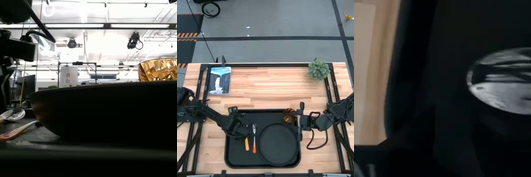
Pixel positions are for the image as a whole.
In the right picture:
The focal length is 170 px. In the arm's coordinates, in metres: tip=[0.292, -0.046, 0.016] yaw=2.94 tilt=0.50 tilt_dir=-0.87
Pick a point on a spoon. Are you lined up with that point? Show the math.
Spoon: at (520, 87)
Spot straight below the gripper: (466, 108)
Error right in the picture ~ 0.039 m
Error up in the picture ~ 0.018 m
Picture right, in the arm's axes = (cos(yaw), sin(yaw)) = (cos(2.94), sin(2.94)) = (-0.980, 0.200)
Picture up, in the arm's axes = (-sin(yaw), cos(yaw)) = (-0.200, -0.980)
Move = error right * picture right + error up * picture up = 0.039 * (-0.980, 0.200) + 0.018 * (-0.200, -0.980) = (-0.042, -0.010) m
Target = tip + move = (0.292, -0.046) + (-0.042, -0.010) = (0.250, -0.056) m
Distance to move = sqrt((-0.042)**2 + (-0.010)**2) = 0.043 m
Lined up (within 0.02 m)? 0.043 >= 0.02, so no
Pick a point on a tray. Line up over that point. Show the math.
Tray: at (412, 69)
Spot straight below the gripper: (466, 108)
Error right in the picture ~ -0.046 m
Error up in the picture ~ 0.032 m
Picture right, in the arm's axes = (cos(yaw), sin(yaw)) = (cos(2.94), sin(2.94)) = (-0.980, 0.200)
Picture up, in the arm's axes = (-sin(yaw), cos(yaw)) = (-0.200, -0.980)
Move = error right * picture right + error up * picture up = -0.046 * (-0.980, 0.200) + 0.032 * (-0.200, -0.980) = (0.039, -0.041) m
Target = tip + move = (0.292, -0.046) + (0.039, -0.041) = (0.331, -0.087) m
Distance to move = sqrt(0.039**2 + (-0.041)**2) = 0.057 m
Lined up already (within 0.02 m)? 0.057 >= 0.02, so no
